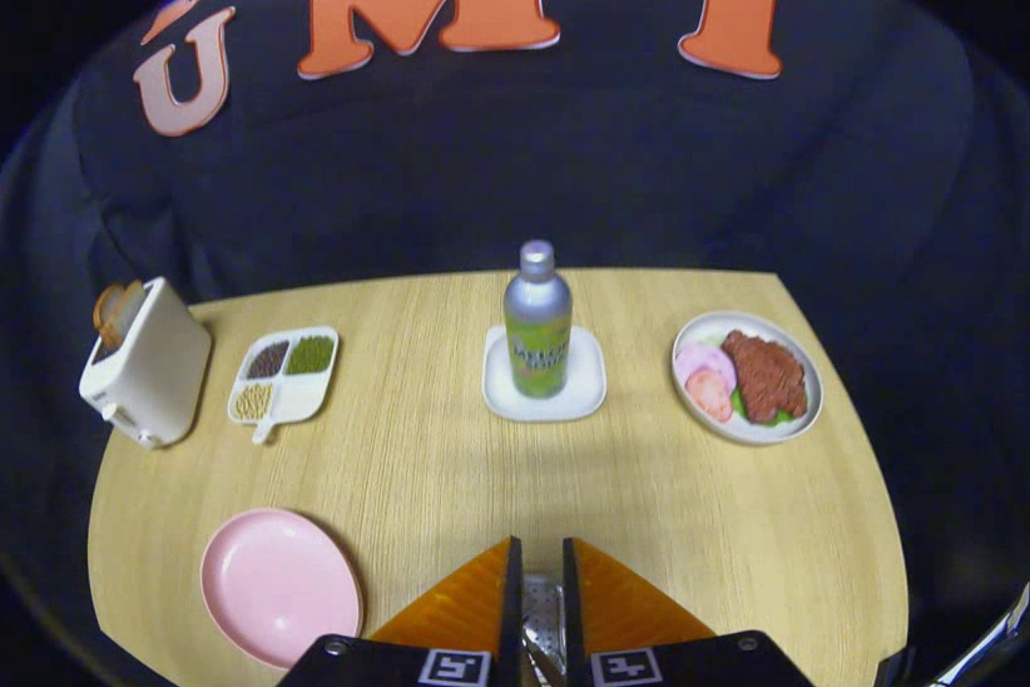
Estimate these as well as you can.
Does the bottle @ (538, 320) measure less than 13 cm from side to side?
Yep.
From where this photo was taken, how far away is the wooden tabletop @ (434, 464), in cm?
Approximately 40.0 cm.
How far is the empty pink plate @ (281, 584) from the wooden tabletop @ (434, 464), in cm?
Approximately 22.9 cm.
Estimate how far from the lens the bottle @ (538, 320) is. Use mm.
Approximately 335 mm.
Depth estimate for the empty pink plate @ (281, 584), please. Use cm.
Approximately 30.2 cm.
